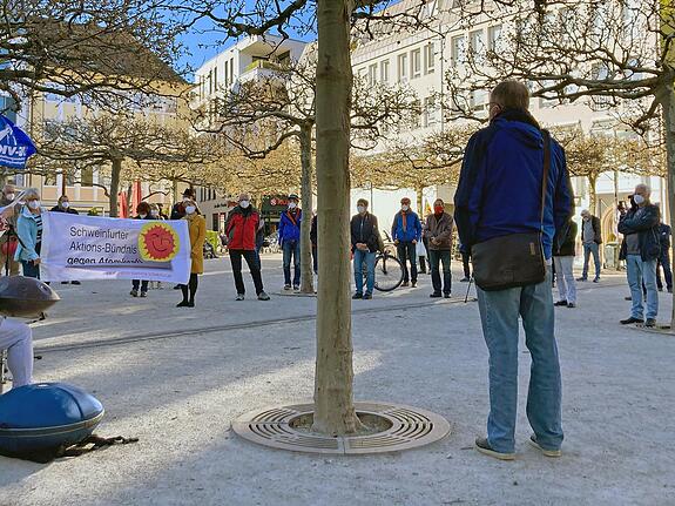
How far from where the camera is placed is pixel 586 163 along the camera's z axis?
2590cm

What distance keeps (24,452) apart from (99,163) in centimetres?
2834

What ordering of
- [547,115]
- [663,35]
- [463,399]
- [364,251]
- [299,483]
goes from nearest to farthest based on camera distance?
[299,483] → [463,399] → [663,35] → [364,251] → [547,115]

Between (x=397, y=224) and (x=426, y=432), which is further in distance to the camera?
(x=397, y=224)

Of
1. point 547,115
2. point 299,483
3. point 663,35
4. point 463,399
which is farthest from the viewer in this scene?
point 547,115

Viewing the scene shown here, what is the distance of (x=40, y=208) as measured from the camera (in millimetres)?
10584

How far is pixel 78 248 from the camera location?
10955 mm

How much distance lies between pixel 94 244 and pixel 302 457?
810 cm

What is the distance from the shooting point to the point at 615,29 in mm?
12371

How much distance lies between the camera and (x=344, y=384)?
4.56m

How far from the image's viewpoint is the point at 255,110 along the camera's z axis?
1545 cm

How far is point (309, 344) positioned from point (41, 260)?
4.83m

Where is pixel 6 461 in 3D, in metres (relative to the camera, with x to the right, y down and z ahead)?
(-1.88, 1.19, 3.97)

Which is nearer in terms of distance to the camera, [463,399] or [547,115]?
[463,399]

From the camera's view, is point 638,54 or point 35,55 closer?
point 35,55

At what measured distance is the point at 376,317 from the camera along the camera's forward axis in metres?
11.2

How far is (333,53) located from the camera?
457cm

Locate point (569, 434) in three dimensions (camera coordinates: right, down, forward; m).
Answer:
(1.49, 1.17, 4.58)

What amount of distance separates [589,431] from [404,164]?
3462 cm

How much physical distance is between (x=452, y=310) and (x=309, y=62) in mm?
7797

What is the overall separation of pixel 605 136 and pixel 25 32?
1130 inches

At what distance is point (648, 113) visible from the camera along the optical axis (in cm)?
1130

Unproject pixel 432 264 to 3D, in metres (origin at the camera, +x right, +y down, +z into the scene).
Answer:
(2.00, 0.25, 14.96)
